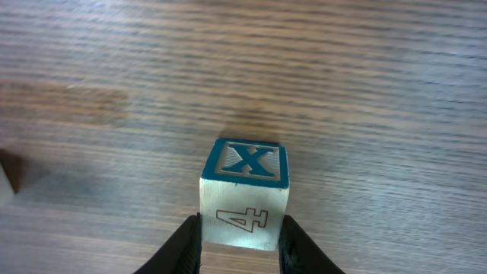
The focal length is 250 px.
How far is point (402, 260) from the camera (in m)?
0.14
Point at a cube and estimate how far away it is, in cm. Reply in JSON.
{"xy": [244, 180], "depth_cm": 8.3}
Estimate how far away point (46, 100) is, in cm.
10.3
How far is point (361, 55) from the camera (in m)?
0.09
